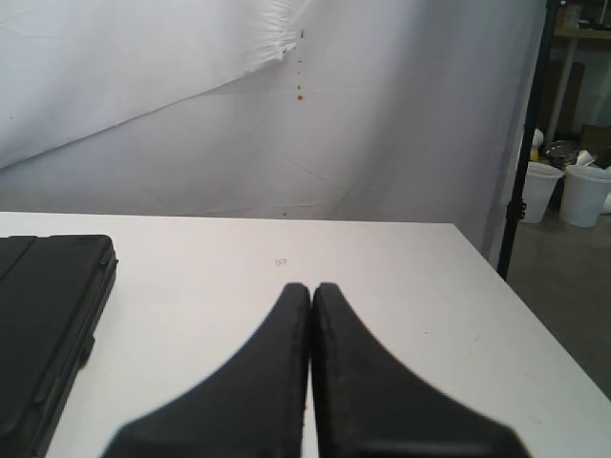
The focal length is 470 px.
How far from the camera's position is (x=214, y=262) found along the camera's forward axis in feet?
1.92

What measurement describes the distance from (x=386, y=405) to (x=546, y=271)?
2.43 meters

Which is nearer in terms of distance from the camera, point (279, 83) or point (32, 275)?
point (32, 275)

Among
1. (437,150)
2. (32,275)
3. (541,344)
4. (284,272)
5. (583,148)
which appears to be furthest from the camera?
(583,148)

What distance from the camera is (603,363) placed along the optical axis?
1.62m

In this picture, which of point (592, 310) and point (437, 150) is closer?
point (437, 150)

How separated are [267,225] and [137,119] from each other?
392 millimetres

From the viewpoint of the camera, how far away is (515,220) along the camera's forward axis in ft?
3.34

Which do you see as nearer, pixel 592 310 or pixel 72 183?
pixel 72 183

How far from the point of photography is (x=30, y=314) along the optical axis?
372 mm

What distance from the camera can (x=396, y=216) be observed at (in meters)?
1.05

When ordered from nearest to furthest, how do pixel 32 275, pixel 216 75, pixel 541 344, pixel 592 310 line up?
pixel 32 275
pixel 541 344
pixel 216 75
pixel 592 310

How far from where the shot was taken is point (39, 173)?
0.92 meters

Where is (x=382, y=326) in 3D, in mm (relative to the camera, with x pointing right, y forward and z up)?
(81, 490, -122)

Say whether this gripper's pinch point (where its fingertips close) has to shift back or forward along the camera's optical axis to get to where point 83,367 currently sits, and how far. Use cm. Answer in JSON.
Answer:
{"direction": "forward", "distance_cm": 28.5}

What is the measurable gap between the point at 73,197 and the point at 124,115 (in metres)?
0.20

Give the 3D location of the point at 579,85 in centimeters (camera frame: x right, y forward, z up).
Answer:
(204.5, 353.2, 92.2)

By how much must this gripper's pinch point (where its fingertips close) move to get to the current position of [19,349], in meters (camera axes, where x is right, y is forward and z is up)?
(-0.203, 0.215, -0.066)

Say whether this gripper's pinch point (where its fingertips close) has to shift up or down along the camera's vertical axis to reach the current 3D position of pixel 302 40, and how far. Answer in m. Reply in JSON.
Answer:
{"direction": "up", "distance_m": 0.353}

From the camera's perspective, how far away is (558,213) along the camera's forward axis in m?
2.92

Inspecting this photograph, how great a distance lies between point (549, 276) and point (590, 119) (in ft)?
6.86

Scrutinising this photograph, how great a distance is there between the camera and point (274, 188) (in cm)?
99.5

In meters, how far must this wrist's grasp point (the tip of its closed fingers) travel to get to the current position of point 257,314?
0.38

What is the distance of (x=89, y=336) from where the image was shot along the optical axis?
16.14 inches

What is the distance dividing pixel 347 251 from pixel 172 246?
0.23 m

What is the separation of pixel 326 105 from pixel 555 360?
63.1cm

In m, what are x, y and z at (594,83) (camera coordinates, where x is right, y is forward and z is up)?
(2.163, 3.549, 0.941)
